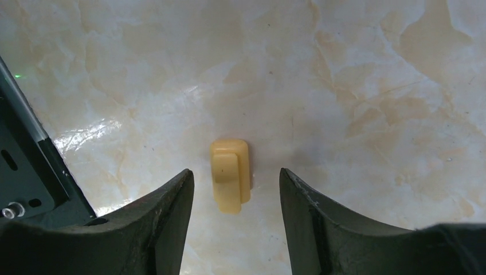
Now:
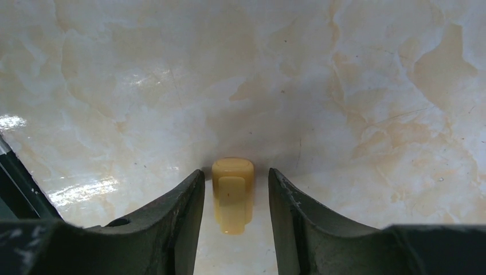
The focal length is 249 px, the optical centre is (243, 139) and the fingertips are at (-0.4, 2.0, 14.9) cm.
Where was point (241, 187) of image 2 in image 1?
[234, 163]
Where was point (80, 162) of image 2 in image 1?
[100, 146]
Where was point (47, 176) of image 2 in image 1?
[74, 160]
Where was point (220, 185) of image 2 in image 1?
[214, 162]
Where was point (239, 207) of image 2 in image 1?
[234, 184]
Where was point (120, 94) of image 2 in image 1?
[130, 83]
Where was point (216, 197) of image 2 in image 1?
[213, 175]
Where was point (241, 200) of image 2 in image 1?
[235, 176]
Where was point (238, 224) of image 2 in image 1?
[233, 201]
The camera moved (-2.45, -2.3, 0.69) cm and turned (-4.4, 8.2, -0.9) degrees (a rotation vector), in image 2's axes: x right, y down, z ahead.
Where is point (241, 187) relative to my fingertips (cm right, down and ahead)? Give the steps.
In image 1: (234, 163)
Lens distortion: small
Corrected for the turn = (234, 163) rotated by (4.4, -8.2, 0.9) degrees = (198, 144)
Parallax in x = 198 - 241 = -43 px
Pixels from centre = 198 - 243 = -45 px
Depth = (focal length * move right - pixels from centre * move ahead) / parallax = (249 * (-2.45) - (-45) * 0.69) / (-43) = (-610.05 - (-31.05)) / (-43) = -579 / (-43) = 13.5 cm
Right of the camera = (x - centre x) * depth / focal length = (241 - 243) * 13.5 / 249 = -0.1 cm
Down from the camera = (y - centre y) * depth / focal length = (187 - 139) * 13.5 / 249 = 2.6 cm
From the fingertips = (right, down, depth) - fingertips = (-0.1, 2.6, 13.5) - (-0.4, 2.0, 14.9) = (0.3, 0.6, -1.4) cm
Between the fingers? yes
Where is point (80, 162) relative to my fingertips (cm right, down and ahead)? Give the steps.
In image 1: (100, 146)
Lens distortion: small
Corrected for the turn = (100, 146) rotated by (4.4, -8.2, 0.9) degrees = (48, 124)
Parallax in y = 124 - 162 = -38 px
Pixels from centre = 124 - 139 = -15 px
Depth = (focal length * move down - pixels from centre * move ahead) / parallax = (249 * (-2.3) - (-15) * 0.69) / (-38) = (-572.7 - (-10.35)) / (-38) = -562.35 / (-38) = 14.8 cm
Right of the camera = (x - centre x) * depth / focal length = (80 - 243) * 14.8 / 249 = -9.7 cm
Down from the camera = (y - centre y) * depth / focal length = (162 - 139) * 14.8 / 249 = 1.4 cm
From the fingertips = (right, down, depth) - fingertips = (-9.7, 1.4, 14.8) - (-0.4, 2.0, 14.9) = (-9.3, -0.6, -0.1) cm
Between the fingers? no
